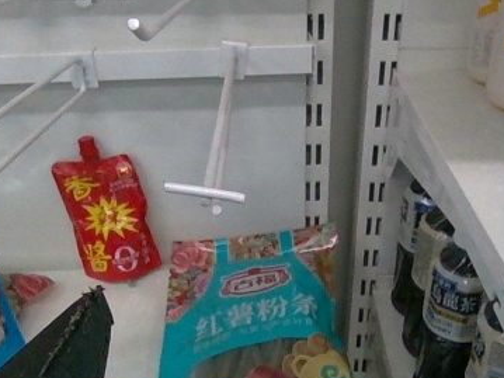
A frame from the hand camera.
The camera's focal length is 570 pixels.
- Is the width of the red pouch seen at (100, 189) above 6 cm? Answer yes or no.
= yes
